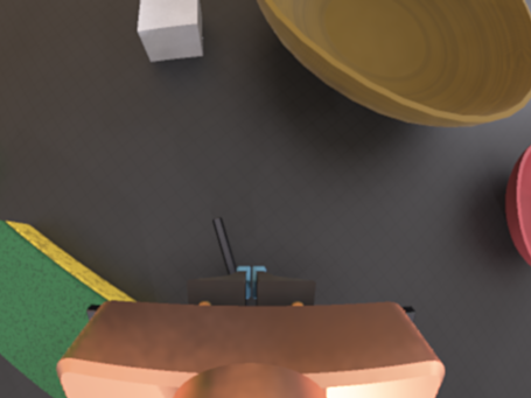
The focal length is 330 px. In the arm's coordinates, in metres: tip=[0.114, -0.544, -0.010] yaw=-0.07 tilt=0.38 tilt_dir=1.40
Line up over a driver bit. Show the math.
Driver bit: at (224, 246)
Going straight down, the gripper lands at: (250, 273)
Error right in the picture ≈ -0.014 m
Error up in the picture ≈ 0.014 m
Picture right, in the arm's axes = (cos(yaw), sin(yaw)) = (cos(-0.07), sin(-0.07)) = (0.998, -0.070)
Picture up, in the arm's axes = (-sin(yaw), cos(yaw)) = (0.070, 0.998)
Move = error right * picture right + error up * picture up = -0.014 * (0.998, -0.070) + 0.014 * (0.070, 0.998) = (-0.013, 0.015) m
New position = tip + move = (0.114, -0.544) + (-0.013, 0.015) = (0.101, -0.529) m
Distance to move = sqrt((-0.013)^2 + 0.015^2) = 0.01985 m
Lined up before moving (within 0.02 m)? 0.01985 < 0.02, so yes
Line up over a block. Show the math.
Block: at (170, 28)
Going straight down, the gripper lands at: (250, 273)
Error right in the picture ≈ -0.045 m
Error up in the picture ≈ 0.131 m
Picture right, in the arm's axes = (cos(yaw), sin(yaw)) = (cos(-0.07), sin(-0.07)) = (0.998, -0.070)
Picture up, in the arm's axes = (-sin(yaw), cos(yaw)) = (0.070, 0.998)
Move = error right * picture right + error up * picture up = -0.045 * (0.998, -0.070) + 0.131 * (0.070, 0.998) = (-0.036, 0.134) m
New position = tip + move = (0.114, -0.544) + (-0.036, 0.134) = (0.078, -0.410) m
Distance to move = sqrt((-0.036)^2 + 0.134^2) = 0.139 m
Lined up before moving (within 0.02 m)? 0.139 >= 0.02, so no
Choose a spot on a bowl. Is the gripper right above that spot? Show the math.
Bowl: at (417, 54)
Going straight down, the gripper lands at: (250, 273)
Error right in the picture ≈ 0.117 m
Error up in the picture ≈ 0.147 m
Picture right, in the arm's axes = (cos(yaw), sin(yaw)) = (cos(-0.07), sin(-0.07)) = (0.998, -0.070)
Picture up, in the arm's axes = (-sin(yaw), cos(yaw)) = (0.070, 0.998)
Move = error right * picture right + error up * picture up = 0.117 * (0.998, -0.070) + 0.147 * (0.070, 0.998) = (0.127, 0.139) m
New position = tip + move = (0.114, -0.544) + (0.127, 0.139) = (0.241, -0.405) m
Distance to move = sqrt(0.127^2 + 0.139^2) = 0.188 m
Lined up (within 0.02 m)? 0.188 >= 0.02, so no
